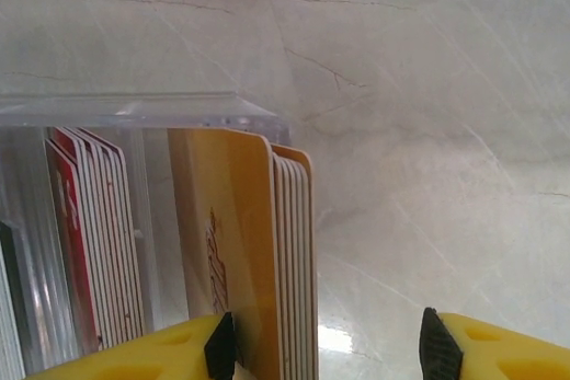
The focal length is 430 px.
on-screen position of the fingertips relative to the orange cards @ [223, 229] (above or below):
Below.
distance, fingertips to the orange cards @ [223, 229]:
0.033 m.
